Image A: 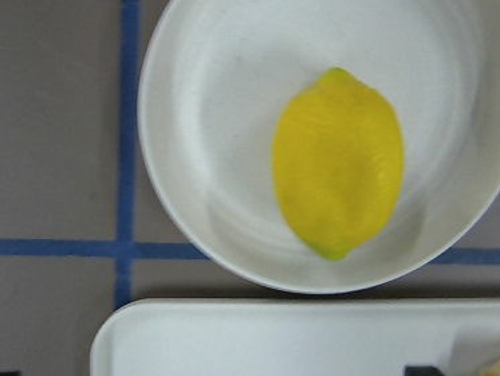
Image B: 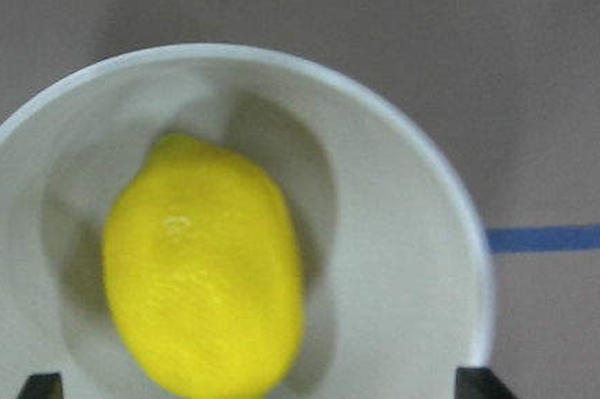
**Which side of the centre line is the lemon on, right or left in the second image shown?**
left

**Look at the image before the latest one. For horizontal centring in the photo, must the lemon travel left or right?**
left

